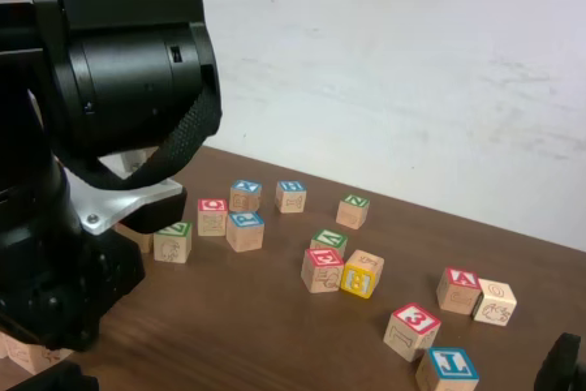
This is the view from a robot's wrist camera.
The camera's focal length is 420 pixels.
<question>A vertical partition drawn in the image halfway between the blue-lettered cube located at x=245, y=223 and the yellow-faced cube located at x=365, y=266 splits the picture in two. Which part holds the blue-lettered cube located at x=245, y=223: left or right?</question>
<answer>left</answer>
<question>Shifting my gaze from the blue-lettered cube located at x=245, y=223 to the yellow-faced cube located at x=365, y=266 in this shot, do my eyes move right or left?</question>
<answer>right</answer>
